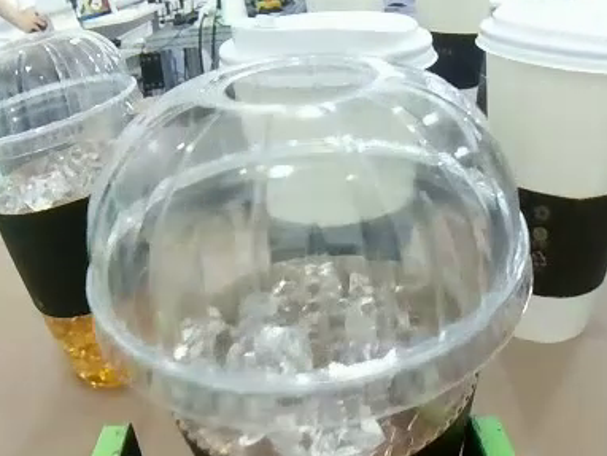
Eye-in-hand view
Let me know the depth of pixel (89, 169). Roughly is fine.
approx. 23cm

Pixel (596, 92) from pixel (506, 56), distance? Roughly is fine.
approx. 4cm

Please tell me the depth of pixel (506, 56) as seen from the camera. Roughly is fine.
approx. 22cm

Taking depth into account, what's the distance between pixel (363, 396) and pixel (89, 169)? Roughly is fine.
approx. 19cm

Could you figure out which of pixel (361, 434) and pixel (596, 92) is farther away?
pixel (596, 92)

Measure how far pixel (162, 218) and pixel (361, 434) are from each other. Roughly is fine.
approx. 5cm

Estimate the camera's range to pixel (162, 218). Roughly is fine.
approx. 9cm

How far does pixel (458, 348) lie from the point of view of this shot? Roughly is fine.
approx. 9cm

